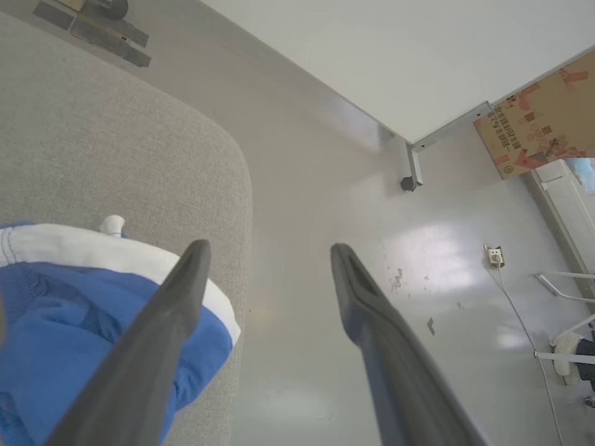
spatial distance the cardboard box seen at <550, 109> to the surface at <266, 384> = 234.7 cm
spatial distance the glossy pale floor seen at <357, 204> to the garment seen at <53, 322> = 106.6 cm
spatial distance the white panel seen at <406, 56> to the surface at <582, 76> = 157.9 cm
